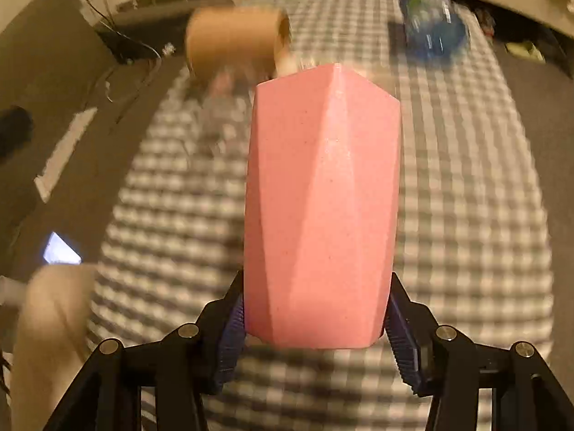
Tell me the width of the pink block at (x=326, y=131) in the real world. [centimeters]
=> 5.3 cm
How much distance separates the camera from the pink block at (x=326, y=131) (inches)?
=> 3.5 in
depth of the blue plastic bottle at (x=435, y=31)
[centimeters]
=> 23.7 cm
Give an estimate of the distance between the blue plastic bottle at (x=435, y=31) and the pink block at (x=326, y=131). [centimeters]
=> 24.6 cm
